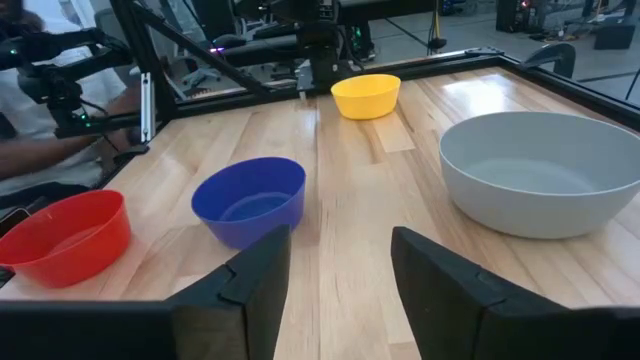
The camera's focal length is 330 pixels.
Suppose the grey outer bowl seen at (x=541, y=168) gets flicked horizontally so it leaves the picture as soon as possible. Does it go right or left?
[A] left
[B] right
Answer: B
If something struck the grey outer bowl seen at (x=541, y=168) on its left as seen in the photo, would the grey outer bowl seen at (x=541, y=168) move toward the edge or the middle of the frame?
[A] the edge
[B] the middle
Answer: A
